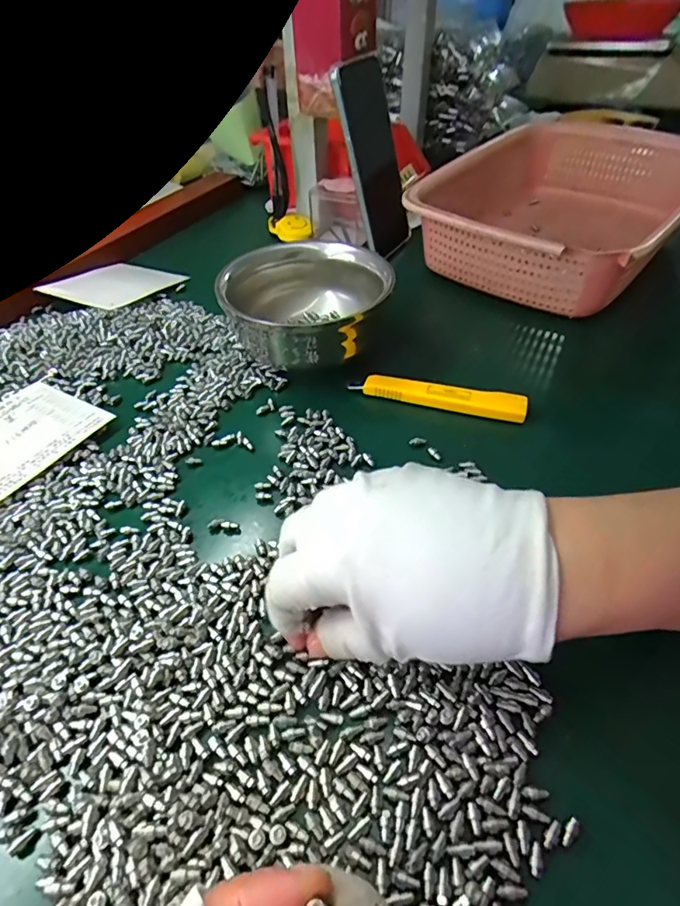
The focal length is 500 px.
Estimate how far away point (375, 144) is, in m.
0.472
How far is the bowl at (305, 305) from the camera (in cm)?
38.4
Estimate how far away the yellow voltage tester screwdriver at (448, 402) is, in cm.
35.2
